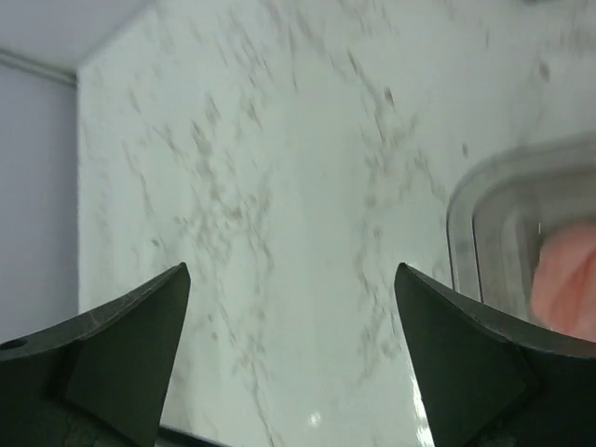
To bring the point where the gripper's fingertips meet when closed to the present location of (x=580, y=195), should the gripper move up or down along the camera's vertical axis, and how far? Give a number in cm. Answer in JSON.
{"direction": "up", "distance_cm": 4.2}

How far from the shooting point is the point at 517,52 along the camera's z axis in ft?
0.964

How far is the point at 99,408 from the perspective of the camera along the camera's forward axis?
0.267 ft

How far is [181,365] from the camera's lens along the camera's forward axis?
1.742 feet

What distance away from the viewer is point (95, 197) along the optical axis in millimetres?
723

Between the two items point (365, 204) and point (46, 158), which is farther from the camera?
point (46, 158)

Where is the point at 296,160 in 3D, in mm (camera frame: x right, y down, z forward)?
(0, -74, 424)

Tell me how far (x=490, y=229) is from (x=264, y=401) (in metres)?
0.318

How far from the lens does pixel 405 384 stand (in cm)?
33.4

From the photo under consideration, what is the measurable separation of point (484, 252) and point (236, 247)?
0.293 m

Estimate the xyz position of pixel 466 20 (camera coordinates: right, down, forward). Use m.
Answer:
(0.150, -0.181, 0.319)

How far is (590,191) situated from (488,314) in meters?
0.238

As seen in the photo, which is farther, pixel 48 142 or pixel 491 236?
pixel 48 142

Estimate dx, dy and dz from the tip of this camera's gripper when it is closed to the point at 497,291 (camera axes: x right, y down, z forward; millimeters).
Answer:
(165, 33, 144)

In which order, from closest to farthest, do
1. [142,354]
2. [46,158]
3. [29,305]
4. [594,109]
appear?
[142,354] < [594,109] < [29,305] < [46,158]

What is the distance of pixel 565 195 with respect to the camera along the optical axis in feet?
0.882

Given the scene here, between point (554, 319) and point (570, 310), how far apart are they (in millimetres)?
14

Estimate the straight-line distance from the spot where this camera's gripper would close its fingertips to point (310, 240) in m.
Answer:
0.258

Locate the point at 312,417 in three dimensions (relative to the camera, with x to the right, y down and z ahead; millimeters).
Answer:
(18, 209, 392)

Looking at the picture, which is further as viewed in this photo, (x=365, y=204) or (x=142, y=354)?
(x=365, y=204)

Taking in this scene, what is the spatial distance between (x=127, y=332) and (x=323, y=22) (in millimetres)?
415

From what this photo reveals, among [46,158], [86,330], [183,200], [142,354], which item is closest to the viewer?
[86,330]

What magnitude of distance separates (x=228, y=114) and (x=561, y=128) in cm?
37.8

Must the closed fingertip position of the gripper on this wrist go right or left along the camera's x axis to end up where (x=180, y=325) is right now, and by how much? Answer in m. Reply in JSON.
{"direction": "left", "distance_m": 0.042}

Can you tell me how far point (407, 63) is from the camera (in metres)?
0.349

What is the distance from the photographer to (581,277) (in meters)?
0.234

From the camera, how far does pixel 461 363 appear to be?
9.2cm
